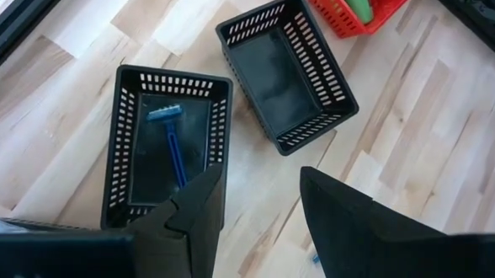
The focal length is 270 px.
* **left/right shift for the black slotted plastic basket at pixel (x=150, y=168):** Left: 110 mm
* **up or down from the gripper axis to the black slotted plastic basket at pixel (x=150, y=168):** Down
